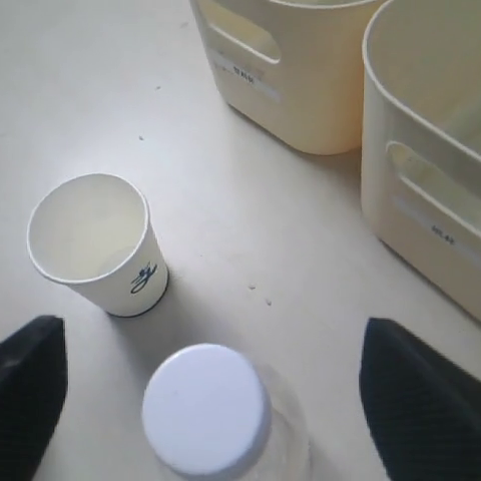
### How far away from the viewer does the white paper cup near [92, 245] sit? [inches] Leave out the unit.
13.8

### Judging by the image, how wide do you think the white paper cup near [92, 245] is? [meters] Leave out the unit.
0.094

